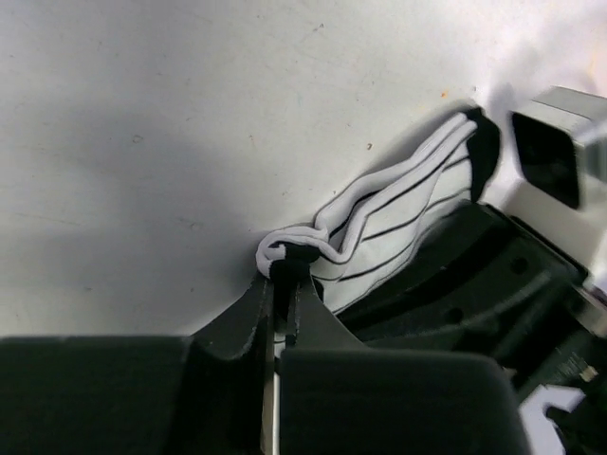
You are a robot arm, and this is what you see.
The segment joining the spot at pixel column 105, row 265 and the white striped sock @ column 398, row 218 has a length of 0.12 m.
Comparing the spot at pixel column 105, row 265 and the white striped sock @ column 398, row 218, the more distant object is the white striped sock @ column 398, row 218.
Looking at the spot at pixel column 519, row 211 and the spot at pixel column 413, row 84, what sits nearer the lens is the spot at pixel column 413, row 84.
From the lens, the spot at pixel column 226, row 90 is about 0.10 m away.
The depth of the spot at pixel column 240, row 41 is 0.10 m.
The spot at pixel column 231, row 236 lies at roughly 0.13 m from the camera.
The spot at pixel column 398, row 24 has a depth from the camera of 0.13 m.
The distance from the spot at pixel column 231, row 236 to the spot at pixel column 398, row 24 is 0.09 m.
